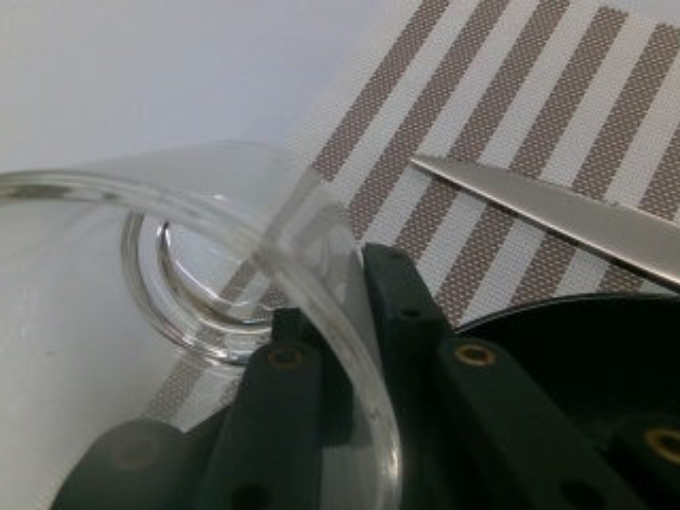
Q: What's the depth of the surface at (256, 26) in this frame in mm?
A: 216 mm
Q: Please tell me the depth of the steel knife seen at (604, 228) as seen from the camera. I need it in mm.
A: 168 mm
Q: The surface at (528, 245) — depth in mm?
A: 171 mm
